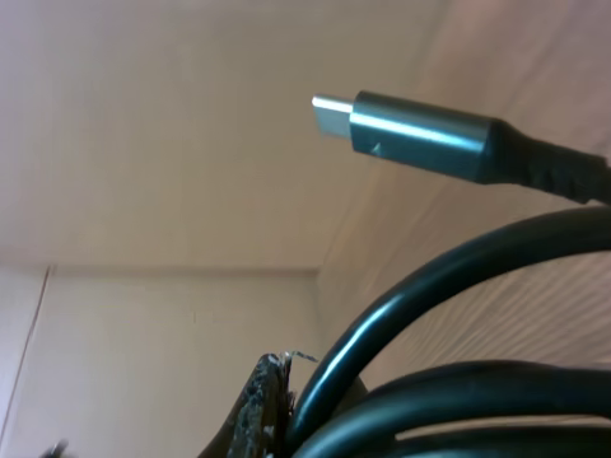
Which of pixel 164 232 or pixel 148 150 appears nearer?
pixel 148 150

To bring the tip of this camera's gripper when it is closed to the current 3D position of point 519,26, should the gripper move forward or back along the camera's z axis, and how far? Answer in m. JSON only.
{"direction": "forward", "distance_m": 0.229}

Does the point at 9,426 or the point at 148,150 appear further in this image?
the point at 9,426

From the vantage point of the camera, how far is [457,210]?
0.418m

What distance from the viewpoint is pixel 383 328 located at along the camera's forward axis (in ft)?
0.235

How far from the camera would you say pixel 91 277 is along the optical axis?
100.5 centimetres

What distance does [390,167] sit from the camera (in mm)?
586

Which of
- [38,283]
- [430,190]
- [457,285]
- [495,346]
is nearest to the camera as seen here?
[457,285]

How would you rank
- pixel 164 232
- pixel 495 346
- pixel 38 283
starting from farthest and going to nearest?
pixel 38 283, pixel 164 232, pixel 495 346

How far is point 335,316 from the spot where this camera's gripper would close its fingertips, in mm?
813

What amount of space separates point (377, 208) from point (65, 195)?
506 millimetres

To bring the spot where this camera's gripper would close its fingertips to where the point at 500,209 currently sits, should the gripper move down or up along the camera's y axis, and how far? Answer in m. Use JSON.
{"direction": "up", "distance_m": 0.052}

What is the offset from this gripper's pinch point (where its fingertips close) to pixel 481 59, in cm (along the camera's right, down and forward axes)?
(16.0, -19.1, 27.8)

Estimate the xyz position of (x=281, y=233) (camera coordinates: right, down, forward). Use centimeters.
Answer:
(-4.7, 0.9, 85.7)

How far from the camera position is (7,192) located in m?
0.666

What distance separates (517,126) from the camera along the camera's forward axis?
33.0 centimetres

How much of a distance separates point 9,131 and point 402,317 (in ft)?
2.118

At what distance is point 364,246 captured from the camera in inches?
27.43

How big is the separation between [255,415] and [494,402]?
0.037 metres

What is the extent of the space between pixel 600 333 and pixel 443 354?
0.209m

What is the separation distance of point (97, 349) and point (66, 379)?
0.080 metres

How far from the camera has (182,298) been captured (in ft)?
3.401

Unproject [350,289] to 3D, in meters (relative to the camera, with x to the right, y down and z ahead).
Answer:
(0.087, 0.114, 0.783)

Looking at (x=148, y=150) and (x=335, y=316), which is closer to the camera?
(x=148, y=150)

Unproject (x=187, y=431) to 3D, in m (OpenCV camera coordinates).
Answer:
(-0.251, 0.434, 0.891)

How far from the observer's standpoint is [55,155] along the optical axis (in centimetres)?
60.1

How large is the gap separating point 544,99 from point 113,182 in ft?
1.984
